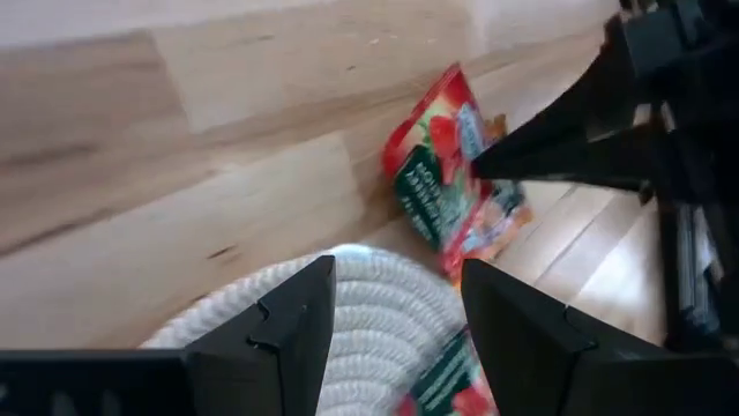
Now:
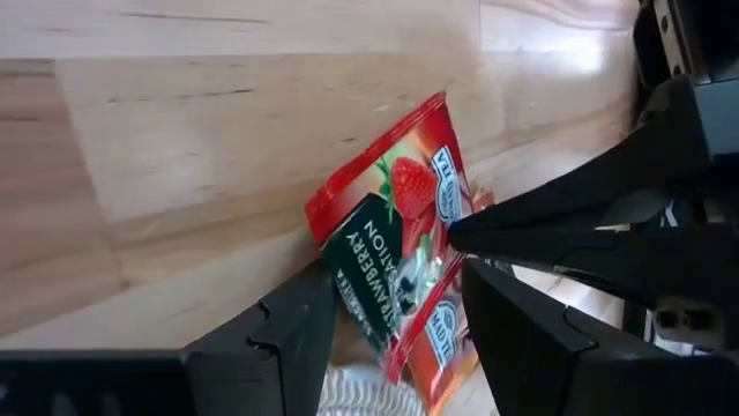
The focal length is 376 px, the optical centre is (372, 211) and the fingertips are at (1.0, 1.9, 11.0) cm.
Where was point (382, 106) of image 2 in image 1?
[374, 40]
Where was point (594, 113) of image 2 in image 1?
[585, 29]
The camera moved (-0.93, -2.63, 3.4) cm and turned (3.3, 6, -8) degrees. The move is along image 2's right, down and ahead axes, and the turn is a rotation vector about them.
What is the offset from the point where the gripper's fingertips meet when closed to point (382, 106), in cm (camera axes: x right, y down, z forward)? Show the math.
In image 1: (374, 40)
Lens distortion: small
Without the rotation = (374, 40) rotated by (-3.3, -6, 8) degrees = (357, 64)
Shift in y = 64 - 106 = -42 px
Pixels from centre = 64 - 211 = -147 px
Depth = (focal length · move down - pixels from centre · move ahead) / shift = (376 · (-2.63) - (-147) · 3.4) / (-42) = (-988.88 - (-499.8)) / (-42) = -489.08 / (-42) = 11.6 cm
Right of the camera = (x - centre x) · depth / focal length = (382 - 372) · 11.6 / 376 = 0.3 cm
Down from the camera = (y - centre y) · depth / focal length = (106 - 211) · 11.6 / 376 = -3.2 cm
Offset = (right, down, depth) - fingertips = (0.3, -3.2, 11.6) - (1.0, 1.9, 11.0) = (-0.7, -5.1, 0.6) cm
Between the fingers? no
